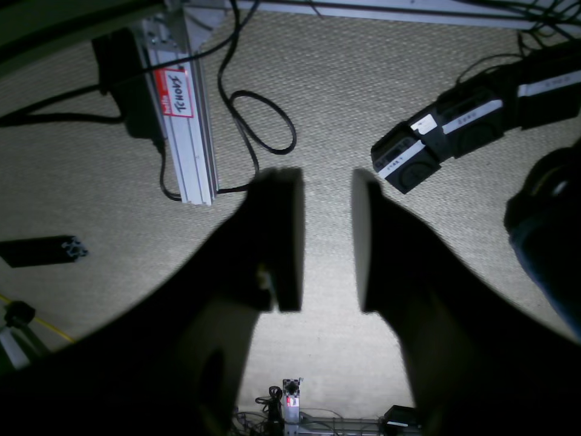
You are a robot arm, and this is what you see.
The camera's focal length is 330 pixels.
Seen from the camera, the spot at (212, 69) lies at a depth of 591 millimetres.
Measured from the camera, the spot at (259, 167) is 700 millimetres away.
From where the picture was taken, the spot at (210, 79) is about 602 millimetres away.
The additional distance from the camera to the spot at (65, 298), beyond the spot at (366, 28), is 490 millimetres.
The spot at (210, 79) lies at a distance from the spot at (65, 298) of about 803 millimetres.
